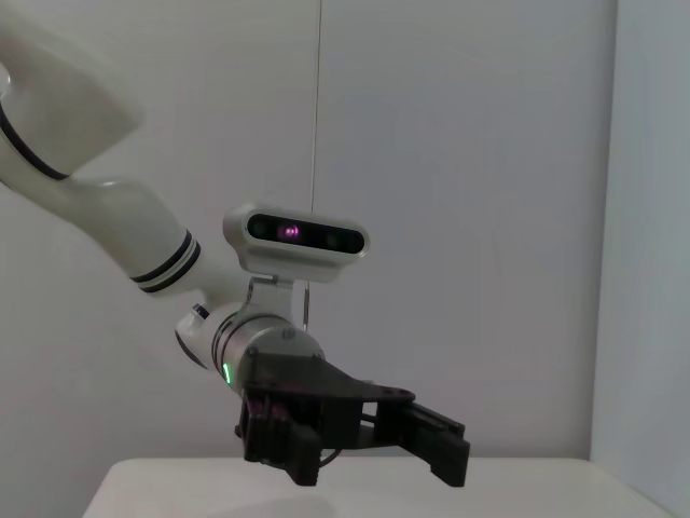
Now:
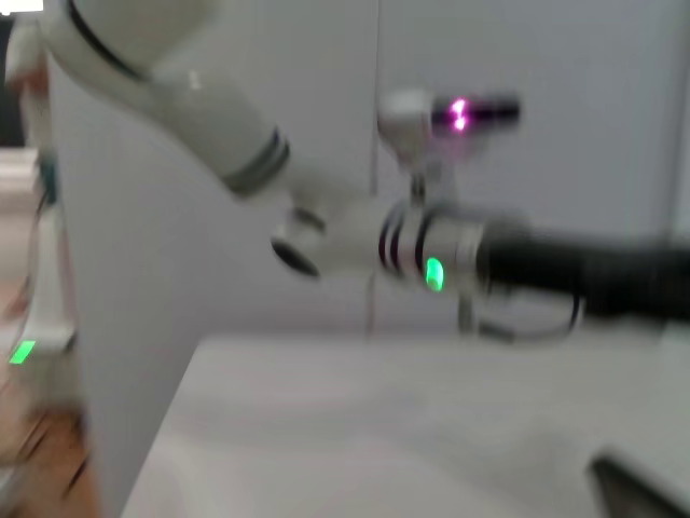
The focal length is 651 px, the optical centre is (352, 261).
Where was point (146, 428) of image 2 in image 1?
out of view
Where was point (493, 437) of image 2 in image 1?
out of view
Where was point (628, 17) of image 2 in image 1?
[530, 183]
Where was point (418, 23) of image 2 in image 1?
[342, 179]
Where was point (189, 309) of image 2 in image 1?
[93, 457]
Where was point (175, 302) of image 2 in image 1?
[78, 449]
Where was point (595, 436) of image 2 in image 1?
out of view
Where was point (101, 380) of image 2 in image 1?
out of view
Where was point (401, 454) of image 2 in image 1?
out of view
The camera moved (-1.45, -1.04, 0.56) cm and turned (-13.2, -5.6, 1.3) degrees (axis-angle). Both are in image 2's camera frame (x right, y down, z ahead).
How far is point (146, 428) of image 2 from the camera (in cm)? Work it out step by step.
Same point in image 1: out of view, so can't triangulate
Estimated depth ≈ 86.6 cm
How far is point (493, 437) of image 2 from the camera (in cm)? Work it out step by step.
Same point in image 1: out of view, so can't triangulate
Estimated depth ≈ 52.8 cm
